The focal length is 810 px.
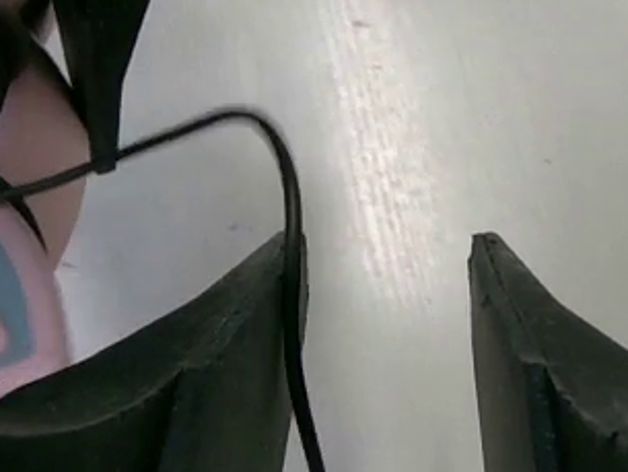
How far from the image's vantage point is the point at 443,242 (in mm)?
350

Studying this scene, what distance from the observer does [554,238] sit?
34.5 cm

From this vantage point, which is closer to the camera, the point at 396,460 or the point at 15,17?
the point at 15,17

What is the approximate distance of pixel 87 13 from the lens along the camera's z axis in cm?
18.6

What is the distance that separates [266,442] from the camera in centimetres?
11.7

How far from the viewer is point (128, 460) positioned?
64 millimetres

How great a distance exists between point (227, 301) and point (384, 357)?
24.1 cm

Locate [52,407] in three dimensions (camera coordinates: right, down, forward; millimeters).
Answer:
(-22, 14, 74)

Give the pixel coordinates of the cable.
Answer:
(293, 339)

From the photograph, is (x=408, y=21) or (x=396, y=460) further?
(x=408, y=21)

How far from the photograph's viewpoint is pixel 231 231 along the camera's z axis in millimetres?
361

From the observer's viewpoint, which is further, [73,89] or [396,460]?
[396,460]

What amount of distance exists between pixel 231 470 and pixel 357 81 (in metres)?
0.292

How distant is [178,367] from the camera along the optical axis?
3.46 inches

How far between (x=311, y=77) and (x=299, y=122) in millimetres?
23

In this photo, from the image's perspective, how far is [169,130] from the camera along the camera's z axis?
0.373m

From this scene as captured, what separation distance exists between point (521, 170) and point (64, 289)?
205mm

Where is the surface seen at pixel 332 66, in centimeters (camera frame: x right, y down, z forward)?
(0.9, -7.8, 37.2)
